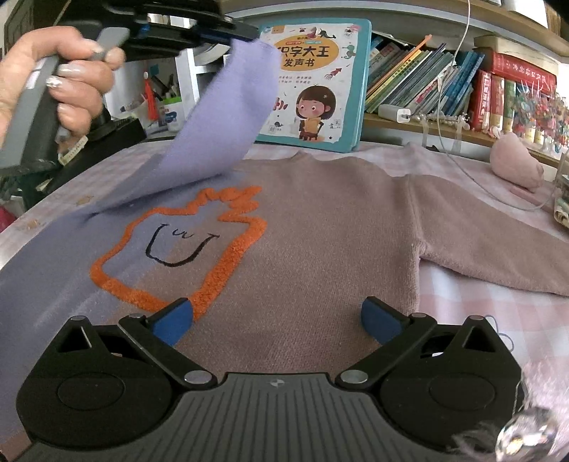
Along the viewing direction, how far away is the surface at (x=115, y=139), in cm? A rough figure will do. Around 56 centimeters
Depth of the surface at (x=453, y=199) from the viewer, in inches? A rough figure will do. Around 9 inches
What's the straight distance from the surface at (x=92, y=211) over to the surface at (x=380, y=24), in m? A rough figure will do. Around 0.68 meters
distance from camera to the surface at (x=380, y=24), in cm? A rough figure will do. Around 43 centimeters
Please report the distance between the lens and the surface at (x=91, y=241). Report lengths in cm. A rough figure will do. Around 23 centimeters
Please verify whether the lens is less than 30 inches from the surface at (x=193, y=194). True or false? True
